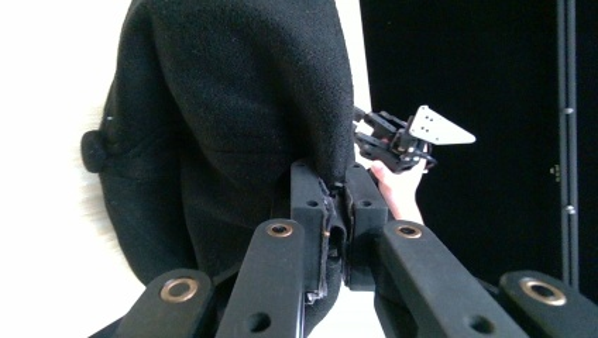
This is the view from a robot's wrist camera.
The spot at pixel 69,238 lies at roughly 22.2 cm from the camera.
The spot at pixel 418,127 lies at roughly 41.5 cm from the camera.
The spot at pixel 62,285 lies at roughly 21.9 cm from the camera.
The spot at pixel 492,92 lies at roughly 107.5 cm from the camera.
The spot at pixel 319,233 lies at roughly 8.4 cm from the camera.
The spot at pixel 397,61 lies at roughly 120.2 cm from the camera.
